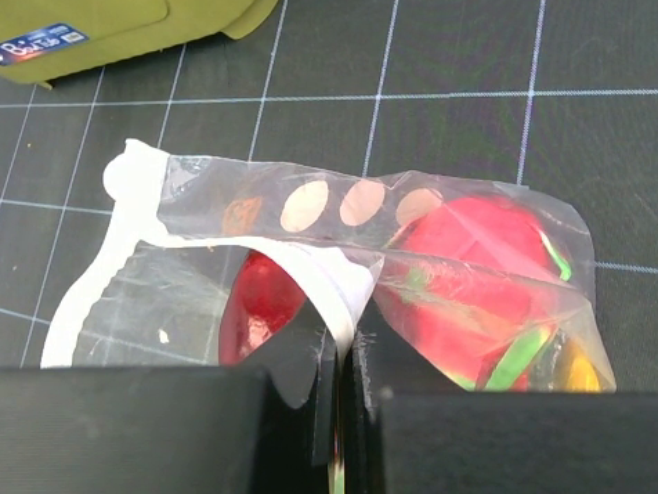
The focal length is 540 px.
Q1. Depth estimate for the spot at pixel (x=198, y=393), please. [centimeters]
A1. 3.5 centimeters

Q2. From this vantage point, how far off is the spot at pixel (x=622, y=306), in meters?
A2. 0.297 meters

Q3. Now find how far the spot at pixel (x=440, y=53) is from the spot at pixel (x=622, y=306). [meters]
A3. 0.209 meters

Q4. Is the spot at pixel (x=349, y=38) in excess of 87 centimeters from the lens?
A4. no

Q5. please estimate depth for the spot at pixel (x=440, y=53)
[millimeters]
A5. 379 millimeters

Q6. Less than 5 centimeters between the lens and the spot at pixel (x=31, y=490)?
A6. yes

